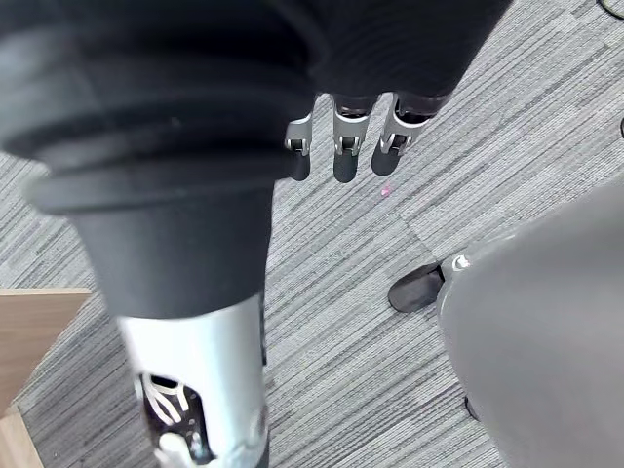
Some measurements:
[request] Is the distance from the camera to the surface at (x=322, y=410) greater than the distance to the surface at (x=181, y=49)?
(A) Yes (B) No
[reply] A
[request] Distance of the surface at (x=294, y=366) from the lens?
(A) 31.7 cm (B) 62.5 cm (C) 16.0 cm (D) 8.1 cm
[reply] B
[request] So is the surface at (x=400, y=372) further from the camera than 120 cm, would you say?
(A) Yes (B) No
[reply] B
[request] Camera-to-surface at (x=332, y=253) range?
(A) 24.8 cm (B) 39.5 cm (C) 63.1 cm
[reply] C
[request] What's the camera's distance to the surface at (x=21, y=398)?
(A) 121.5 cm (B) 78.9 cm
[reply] B
